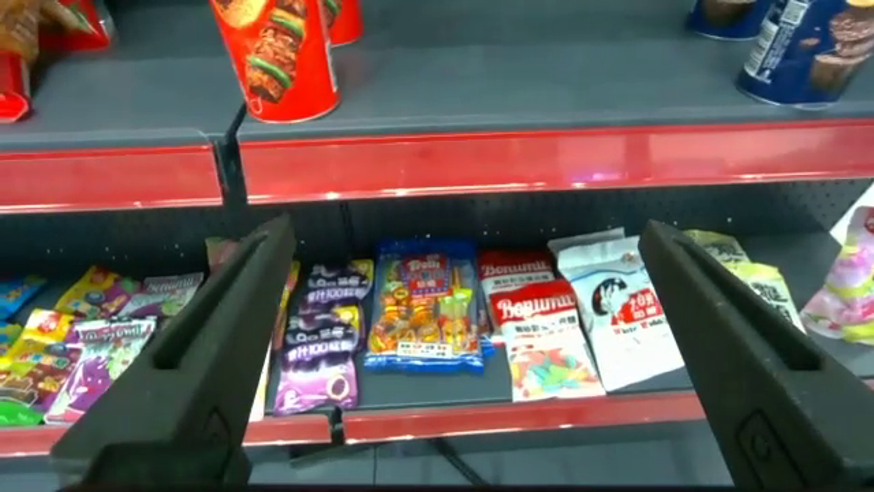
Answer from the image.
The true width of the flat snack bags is 6.0 inches.
